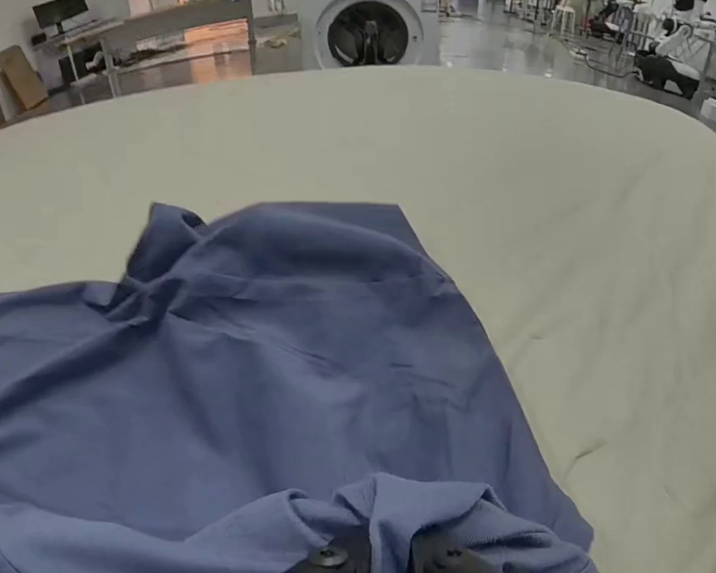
the spot at (165, 474) camera distance: 7.4 in
camera depth of the spot at (715, 215): 14.3 in
farther of the spot at (380, 432) and the spot at (197, 23): The spot at (197, 23)
the spot at (342, 85) camera range: 26.6 in
the spot at (465, 239) depth estimate: 12.5 in
the spot at (427, 60) depth (from camera): 69.4 in
